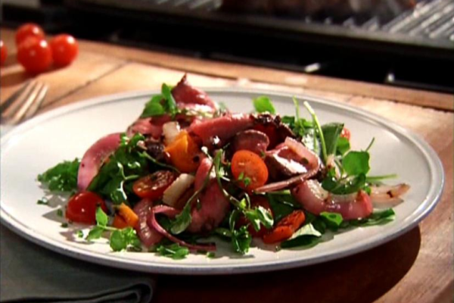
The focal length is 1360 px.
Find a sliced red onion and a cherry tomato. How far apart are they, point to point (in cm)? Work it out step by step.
Sliced red onion: at (328, 204), depth: about 84.2 cm
Cherry tomato: at (153, 185), depth: about 86.3 cm
Gap across the image: about 11.0 cm
Depth gap = 86.3 - 84.2 = 2.1 cm
Total distance = sqrt(gap across the image^2 + depth gap^2) = sqrt(11.0^2 + 2.1^2) = 11.2 cm
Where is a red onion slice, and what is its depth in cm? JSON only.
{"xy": [170, 236], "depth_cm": 82.5}
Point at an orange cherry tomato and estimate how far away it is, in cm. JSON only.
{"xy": [285, 227], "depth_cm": 82.4}
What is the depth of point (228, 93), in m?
1.048
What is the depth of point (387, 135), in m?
0.957
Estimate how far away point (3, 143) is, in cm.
96.0
